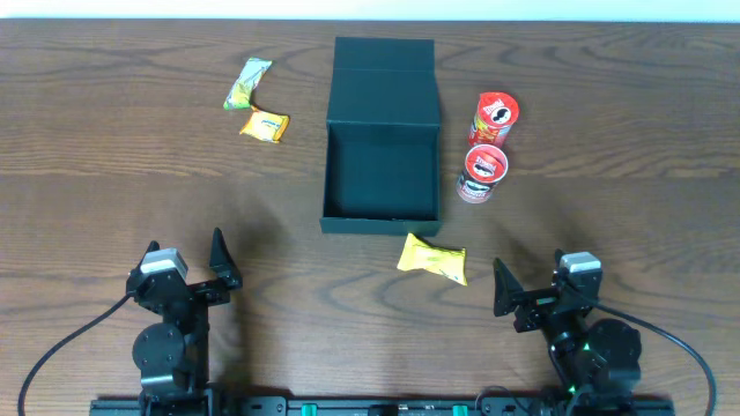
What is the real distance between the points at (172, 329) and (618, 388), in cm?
49.9
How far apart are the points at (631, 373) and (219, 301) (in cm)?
51.3
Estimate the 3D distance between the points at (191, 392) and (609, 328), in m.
0.49
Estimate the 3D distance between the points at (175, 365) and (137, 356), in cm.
4.3
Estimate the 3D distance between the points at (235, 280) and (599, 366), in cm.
46.4
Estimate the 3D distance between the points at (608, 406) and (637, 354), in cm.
9.5
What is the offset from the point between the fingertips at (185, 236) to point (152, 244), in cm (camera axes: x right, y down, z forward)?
-4.3, 1.1, -1.1
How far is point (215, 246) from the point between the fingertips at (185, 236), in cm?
6.6
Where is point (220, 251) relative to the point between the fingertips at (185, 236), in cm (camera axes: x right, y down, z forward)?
6.2, 1.8, -4.5
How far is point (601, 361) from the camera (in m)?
0.58
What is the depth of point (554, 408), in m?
0.69
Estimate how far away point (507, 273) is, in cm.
72.1
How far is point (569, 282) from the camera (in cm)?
77.0
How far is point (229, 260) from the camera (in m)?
0.74
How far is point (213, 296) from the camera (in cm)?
70.1
